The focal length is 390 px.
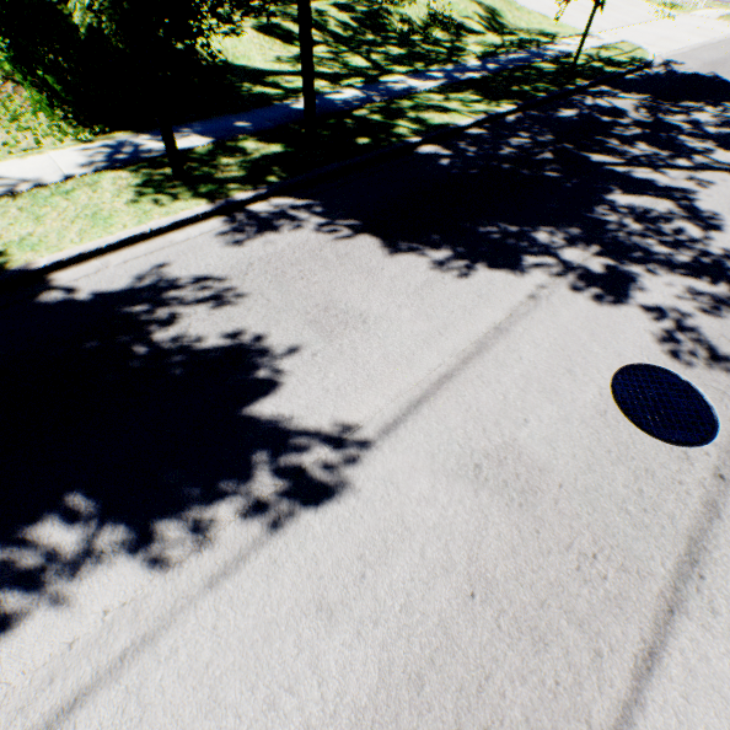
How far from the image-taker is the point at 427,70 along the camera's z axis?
38.1ft

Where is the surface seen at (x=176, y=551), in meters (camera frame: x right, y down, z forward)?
(-1.52, 1.51, 3.18)

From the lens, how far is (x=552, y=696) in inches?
105

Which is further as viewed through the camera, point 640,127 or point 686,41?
point 686,41

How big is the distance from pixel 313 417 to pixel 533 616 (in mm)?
2554

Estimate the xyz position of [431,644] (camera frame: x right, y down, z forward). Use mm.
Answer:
(498, 2068, 2838)

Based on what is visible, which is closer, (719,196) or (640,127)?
(719,196)

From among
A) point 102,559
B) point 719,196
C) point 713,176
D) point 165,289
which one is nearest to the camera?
point 102,559

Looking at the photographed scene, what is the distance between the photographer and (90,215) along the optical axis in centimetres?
597

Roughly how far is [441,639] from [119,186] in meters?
7.64

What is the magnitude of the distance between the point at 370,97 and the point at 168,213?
650cm

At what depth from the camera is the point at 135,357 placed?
4444 mm

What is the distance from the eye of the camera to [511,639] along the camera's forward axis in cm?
288

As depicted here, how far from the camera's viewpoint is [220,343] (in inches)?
182

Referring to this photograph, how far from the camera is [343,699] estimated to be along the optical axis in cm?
262

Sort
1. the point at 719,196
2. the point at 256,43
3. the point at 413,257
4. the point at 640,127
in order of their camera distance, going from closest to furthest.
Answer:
the point at 413,257 < the point at 719,196 < the point at 640,127 < the point at 256,43

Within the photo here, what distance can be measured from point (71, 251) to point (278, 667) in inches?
221

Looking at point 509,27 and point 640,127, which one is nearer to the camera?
point 640,127

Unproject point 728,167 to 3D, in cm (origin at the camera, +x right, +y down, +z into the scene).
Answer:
(808, -437, 864)

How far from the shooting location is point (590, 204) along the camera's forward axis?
23.7ft

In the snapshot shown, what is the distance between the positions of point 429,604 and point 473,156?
836 centimetres

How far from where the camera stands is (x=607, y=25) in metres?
17.8

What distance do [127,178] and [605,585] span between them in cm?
847
